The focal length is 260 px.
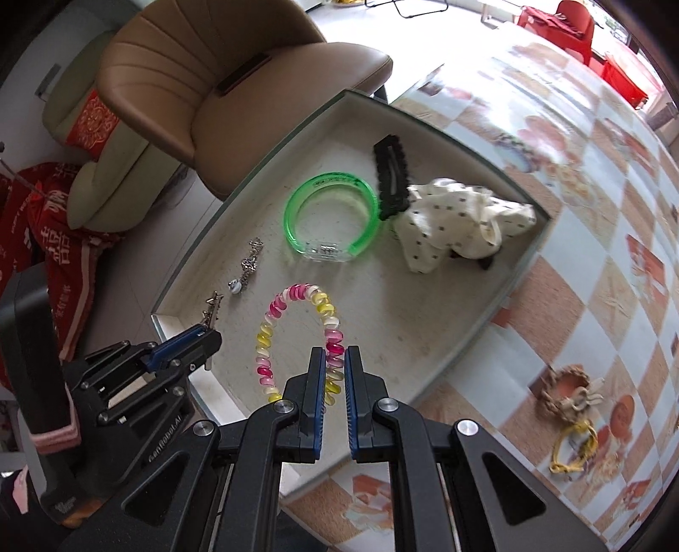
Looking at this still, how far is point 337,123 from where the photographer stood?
218 mm

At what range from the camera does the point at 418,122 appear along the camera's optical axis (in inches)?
6.78

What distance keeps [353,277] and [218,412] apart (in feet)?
0.53

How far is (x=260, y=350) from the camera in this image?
0.15 meters

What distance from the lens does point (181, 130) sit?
0.47m

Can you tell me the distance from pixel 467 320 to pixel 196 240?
0.23 m

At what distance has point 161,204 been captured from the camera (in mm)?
1147

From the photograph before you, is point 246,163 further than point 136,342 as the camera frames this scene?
No

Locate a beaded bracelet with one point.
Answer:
(297, 336)

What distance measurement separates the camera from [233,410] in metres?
0.21

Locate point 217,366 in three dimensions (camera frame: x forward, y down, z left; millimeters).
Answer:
(224, 73, 109)

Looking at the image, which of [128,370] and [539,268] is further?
[539,268]

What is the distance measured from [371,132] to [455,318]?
0.18 m

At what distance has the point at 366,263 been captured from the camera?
0.20 meters

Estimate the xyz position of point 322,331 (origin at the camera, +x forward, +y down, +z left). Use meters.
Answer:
(0.199, 0.032, 0.008)

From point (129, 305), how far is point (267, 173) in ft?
4.70

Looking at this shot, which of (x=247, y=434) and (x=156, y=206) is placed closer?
(x=247, y=434)

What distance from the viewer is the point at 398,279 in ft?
0.62
